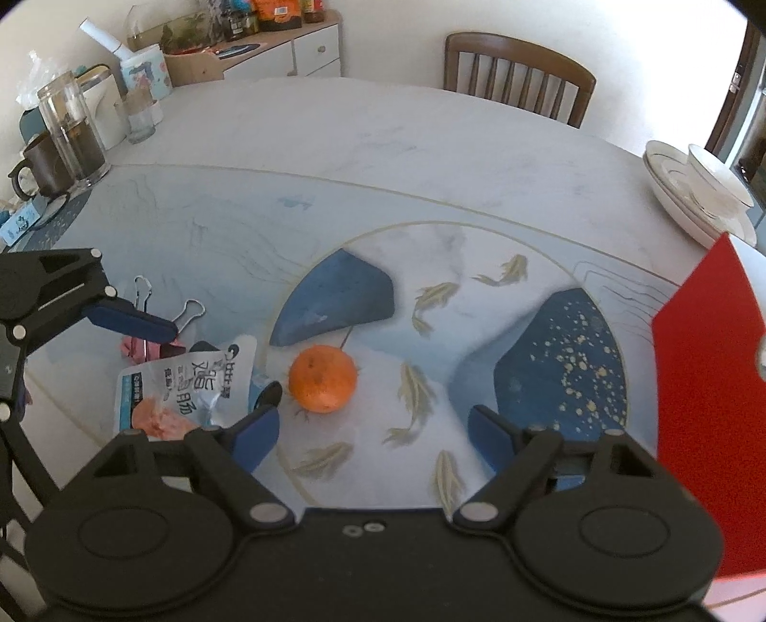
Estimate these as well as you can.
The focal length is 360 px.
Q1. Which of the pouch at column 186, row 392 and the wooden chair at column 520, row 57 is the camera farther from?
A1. wooden chair

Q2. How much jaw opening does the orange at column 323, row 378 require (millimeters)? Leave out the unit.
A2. 37

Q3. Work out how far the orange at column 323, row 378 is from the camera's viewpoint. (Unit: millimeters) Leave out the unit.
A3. 177

